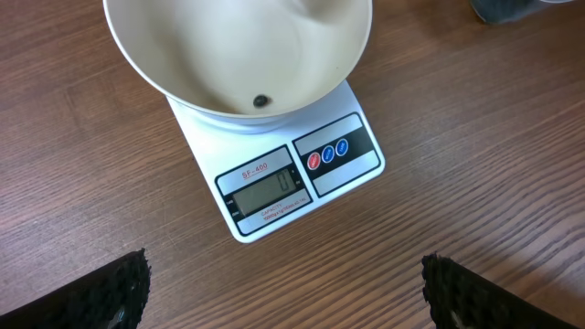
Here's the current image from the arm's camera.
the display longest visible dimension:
5.2 cm.
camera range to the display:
25.4 cm.
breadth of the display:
2.0 cm.
